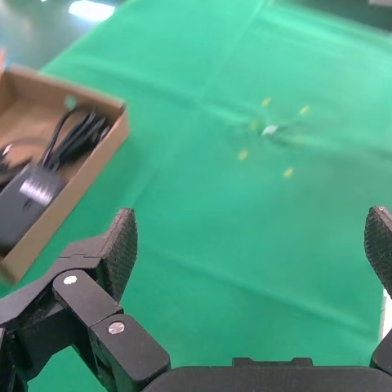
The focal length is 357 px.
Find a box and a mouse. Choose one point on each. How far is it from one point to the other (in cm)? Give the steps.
Box: at (61, 208), depth ~ 38.6 cm
Mouse: at (17, 206), depth ~ 35.4 cm
Gap across the image ~ 3.0 cm
Depth gap = 38.6 - 35.4 = 3.2 cm
Distance = sqrt(gap across the image**2 + depth gap**2) = sqrt(3.0**2 + 3.2**2) = 4.4 cm
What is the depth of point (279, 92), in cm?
58.0
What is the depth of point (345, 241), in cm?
41.6
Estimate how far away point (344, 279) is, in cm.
38.7
